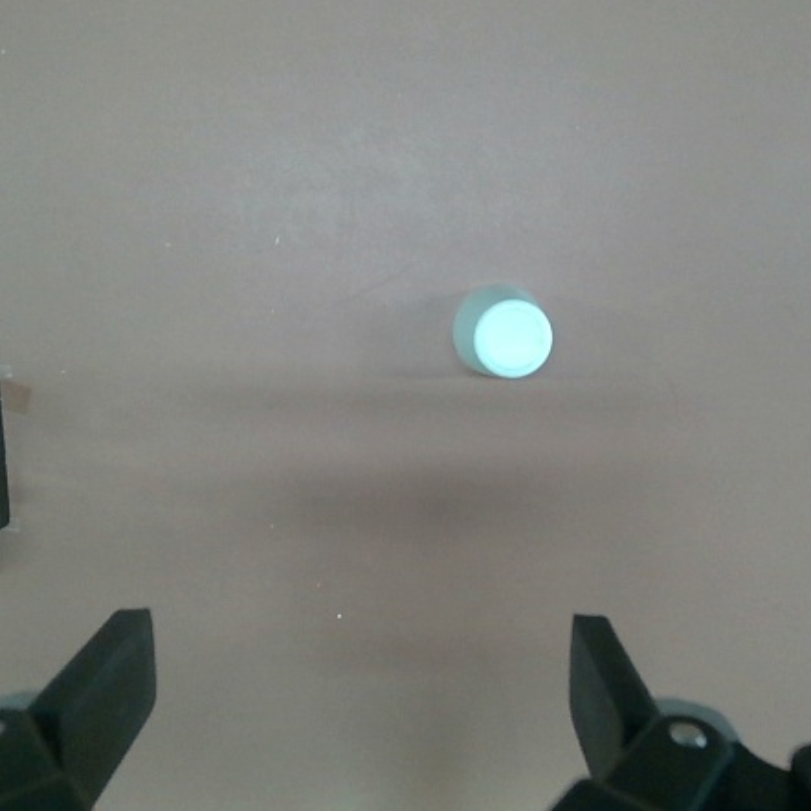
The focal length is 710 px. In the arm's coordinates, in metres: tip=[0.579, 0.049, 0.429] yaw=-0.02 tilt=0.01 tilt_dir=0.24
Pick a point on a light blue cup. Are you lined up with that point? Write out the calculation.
Light blue cup: pixel (503, 333)
Going straight down, the gripper lands at: (392, 386)
Offset right in the image ≈ 0.080 m
Offset up in the image ≈ 0.049 m
Image right, in the arm's axes = (cos(yaw), sin(yaw)) = (cos(-0.02), sin(-0.02)) = (1.000, -0.020)
Image up, in the arm's axes = (-sin(yaw), cos(yaw)) = (0.020, 1.000)
Move = offset right × image right + offset up × image up = 0.080 × (1.000, -0.020) + 0.049 × (0.020, 1.000) = (0.081, 0.047) m
Target = tip + move = (0.579, 0.049) + (0.081, 0.047) = (0.660, 0.096) m
Length of the move = √(0.081² + 0.047²) = 0.094 m
Lined up (within 0.02 m)? 0.094 ≥ 0.02, so no
